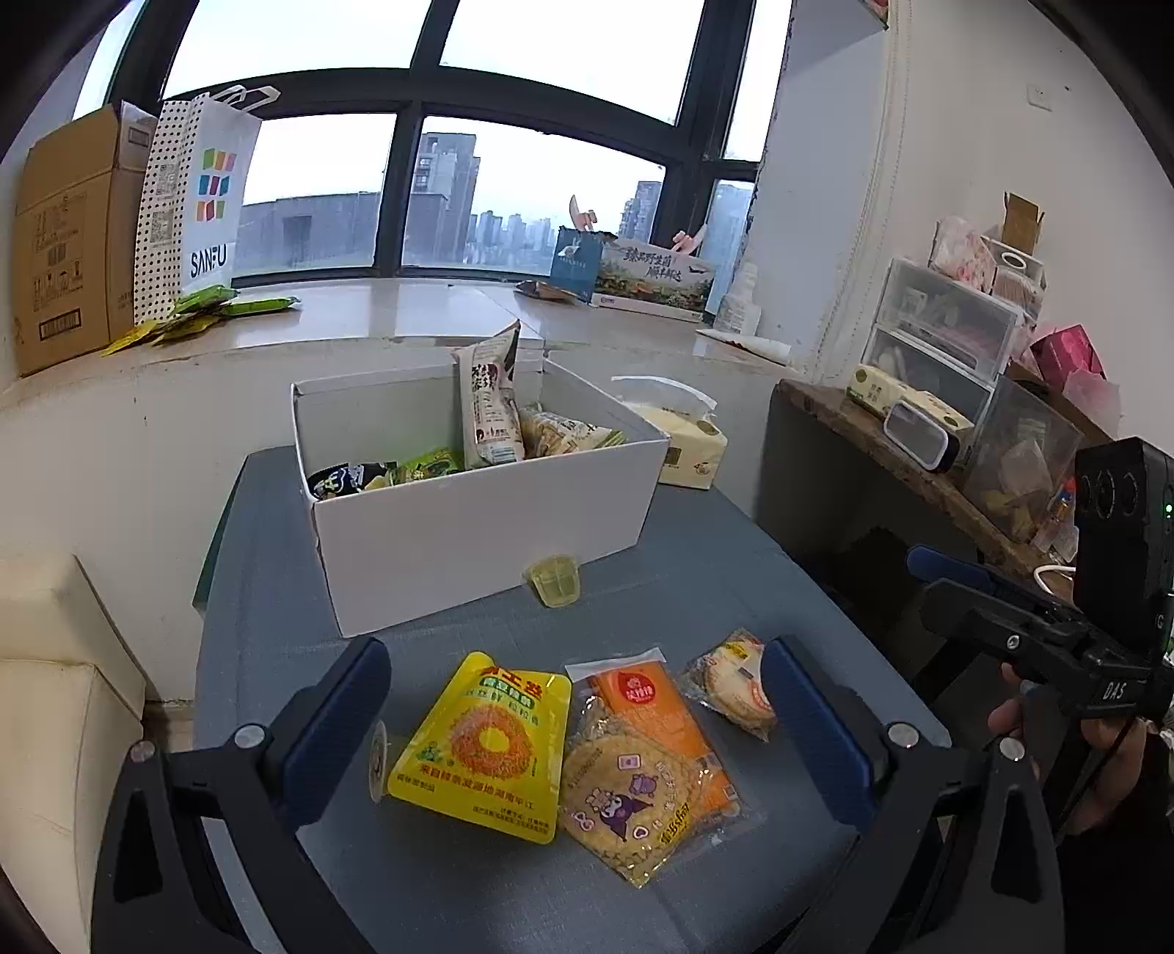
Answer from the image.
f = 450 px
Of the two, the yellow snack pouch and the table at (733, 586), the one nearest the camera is the yellow snack pouch.
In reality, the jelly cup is 4.2 cm wide.
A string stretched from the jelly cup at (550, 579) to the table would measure 18.9 cm.
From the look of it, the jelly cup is 35.3 cm from the camera.
